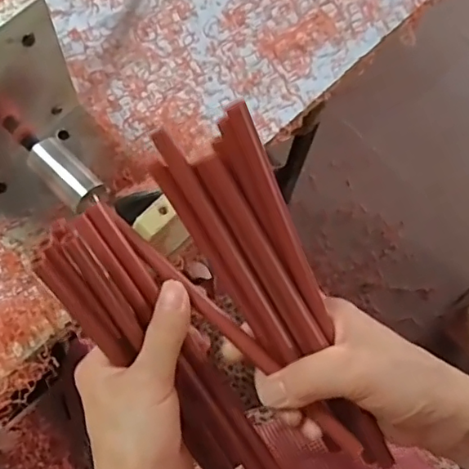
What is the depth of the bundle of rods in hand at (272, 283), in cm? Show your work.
Edge pixels: (233, 103), (383, 467)
Physical size: about 21.0 cm
Size in pixels = sqrt((383 - 233)^2 + (467 - 103)^2) = 394 px
Focal length: about 550 px
Depth = focal length * physical size / size in pixels = 550 * 21.0 / 394 = 29.3 cm
